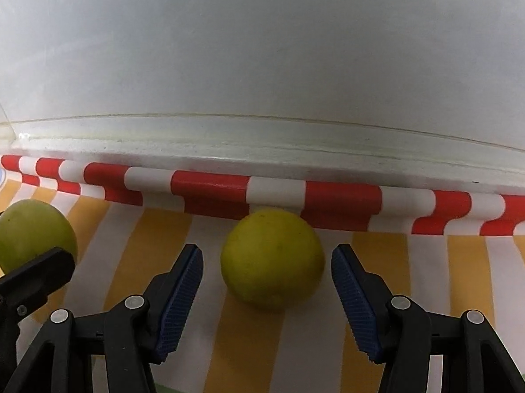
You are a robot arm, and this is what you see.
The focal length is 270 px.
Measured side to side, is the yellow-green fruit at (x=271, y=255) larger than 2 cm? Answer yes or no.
yes
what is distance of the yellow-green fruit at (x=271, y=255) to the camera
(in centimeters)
11.0 cm
